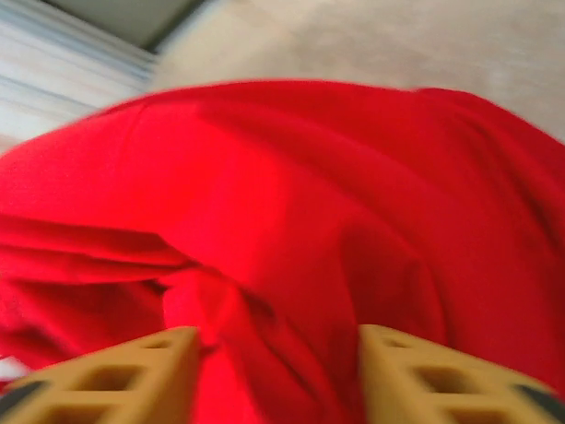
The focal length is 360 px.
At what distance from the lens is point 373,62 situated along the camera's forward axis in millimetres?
298

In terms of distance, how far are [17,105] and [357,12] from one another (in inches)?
24.98

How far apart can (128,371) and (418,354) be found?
5.9 centimetres

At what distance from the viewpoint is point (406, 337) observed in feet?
0.28

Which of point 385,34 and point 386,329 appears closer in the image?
point 386,329

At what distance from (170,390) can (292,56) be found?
37.1 cm

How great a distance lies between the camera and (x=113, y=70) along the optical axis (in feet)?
2.45

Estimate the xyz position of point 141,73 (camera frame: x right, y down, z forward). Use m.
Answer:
(-0.307, -0.302, 0.780)

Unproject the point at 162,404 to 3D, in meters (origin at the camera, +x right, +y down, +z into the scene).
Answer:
(-0.023, 0.037, 0.068)

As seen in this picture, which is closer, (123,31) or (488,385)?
(488,385)

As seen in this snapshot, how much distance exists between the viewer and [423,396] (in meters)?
0.06

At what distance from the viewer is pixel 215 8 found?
560 mm

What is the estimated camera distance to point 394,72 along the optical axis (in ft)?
0.92

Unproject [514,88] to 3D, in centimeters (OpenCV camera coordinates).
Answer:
(13.6, -7.2, 21.4)

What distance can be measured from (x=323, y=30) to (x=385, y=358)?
1.140 ft

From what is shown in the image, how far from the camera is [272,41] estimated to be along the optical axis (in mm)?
418

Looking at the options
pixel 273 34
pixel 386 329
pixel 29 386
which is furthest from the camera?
pixel 273 34

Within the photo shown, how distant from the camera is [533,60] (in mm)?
209

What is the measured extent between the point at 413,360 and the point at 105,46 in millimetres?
840

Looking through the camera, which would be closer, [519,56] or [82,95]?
[519,56]

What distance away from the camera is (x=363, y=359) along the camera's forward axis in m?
0.09

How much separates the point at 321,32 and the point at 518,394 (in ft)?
1.18

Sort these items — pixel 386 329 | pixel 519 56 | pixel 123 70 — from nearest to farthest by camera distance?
pixel 386 329, pixel 519 56, pixel 123 70
